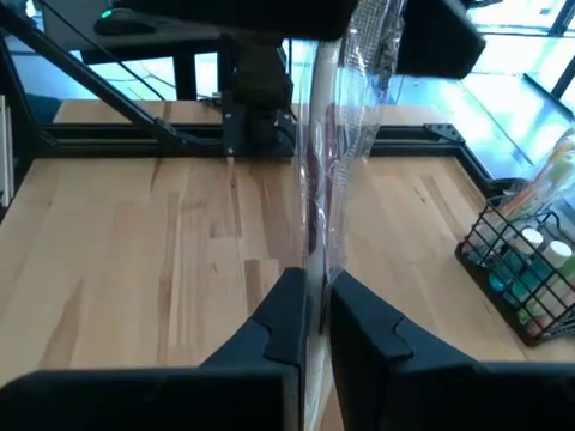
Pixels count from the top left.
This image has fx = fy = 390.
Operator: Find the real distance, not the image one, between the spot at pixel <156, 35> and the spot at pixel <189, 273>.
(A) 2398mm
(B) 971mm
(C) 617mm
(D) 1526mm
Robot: C
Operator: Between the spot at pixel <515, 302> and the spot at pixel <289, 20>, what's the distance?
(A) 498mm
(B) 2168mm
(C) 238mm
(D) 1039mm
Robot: A
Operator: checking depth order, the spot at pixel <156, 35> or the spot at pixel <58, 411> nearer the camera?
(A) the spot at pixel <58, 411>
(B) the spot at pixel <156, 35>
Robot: A
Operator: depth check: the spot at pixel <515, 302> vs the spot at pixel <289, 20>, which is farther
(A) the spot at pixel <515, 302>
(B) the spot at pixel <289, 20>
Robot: A
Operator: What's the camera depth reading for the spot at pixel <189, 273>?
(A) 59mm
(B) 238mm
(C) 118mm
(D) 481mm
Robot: D
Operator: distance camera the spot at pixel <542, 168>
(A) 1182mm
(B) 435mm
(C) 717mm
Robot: B
